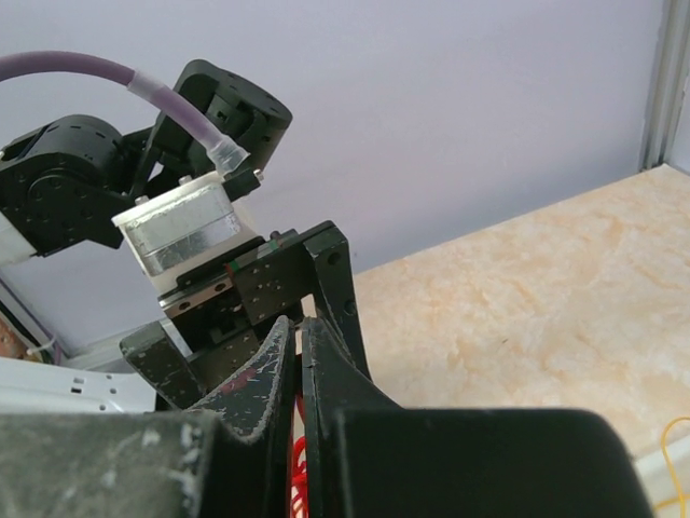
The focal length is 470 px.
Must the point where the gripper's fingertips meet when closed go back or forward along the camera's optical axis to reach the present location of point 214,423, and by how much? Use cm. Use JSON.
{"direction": "back", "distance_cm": 11.5}

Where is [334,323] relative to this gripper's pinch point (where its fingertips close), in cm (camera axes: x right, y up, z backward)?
(0.8, -1.3, -10.0)

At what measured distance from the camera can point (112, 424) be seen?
0.032m

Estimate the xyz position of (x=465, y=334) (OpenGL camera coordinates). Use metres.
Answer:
(0.148, -0.093, -0.587)

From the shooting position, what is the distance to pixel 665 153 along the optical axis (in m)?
0.775

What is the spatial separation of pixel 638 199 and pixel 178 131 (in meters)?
0.691

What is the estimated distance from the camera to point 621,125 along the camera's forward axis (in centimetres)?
75.5

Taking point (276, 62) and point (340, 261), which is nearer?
point (340, 261)

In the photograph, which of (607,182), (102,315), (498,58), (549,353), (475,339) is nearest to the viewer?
(549,353)

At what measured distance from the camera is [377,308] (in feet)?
2.153

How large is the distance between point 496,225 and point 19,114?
26.12 inches

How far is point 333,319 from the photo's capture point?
24.8 centimetres

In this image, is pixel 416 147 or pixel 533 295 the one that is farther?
pixel 416 147

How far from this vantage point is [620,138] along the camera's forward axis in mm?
769

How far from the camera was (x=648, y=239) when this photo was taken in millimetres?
640

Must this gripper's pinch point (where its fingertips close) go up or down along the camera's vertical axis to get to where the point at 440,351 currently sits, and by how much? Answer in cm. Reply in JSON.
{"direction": "down", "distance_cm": 9.1}

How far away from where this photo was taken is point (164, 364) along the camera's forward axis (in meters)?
0.214

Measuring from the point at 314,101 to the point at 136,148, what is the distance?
0.360 metres

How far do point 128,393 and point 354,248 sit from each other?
0.434m

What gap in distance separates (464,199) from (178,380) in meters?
0.617

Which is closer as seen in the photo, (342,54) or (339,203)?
(342,54)

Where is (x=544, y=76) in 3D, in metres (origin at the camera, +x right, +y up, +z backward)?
(0.282, 0.258, -0.674)

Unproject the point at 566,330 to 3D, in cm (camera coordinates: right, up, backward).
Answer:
(25.8, -8.4, -55.7)

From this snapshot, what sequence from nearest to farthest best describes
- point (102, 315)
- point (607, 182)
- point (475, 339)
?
1. point (475, 339)
2. point (102, 315)
3. point (607, 182)

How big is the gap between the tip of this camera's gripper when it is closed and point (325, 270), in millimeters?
89

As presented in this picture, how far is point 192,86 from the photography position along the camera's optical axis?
25.2cm

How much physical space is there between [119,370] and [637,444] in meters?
0.658
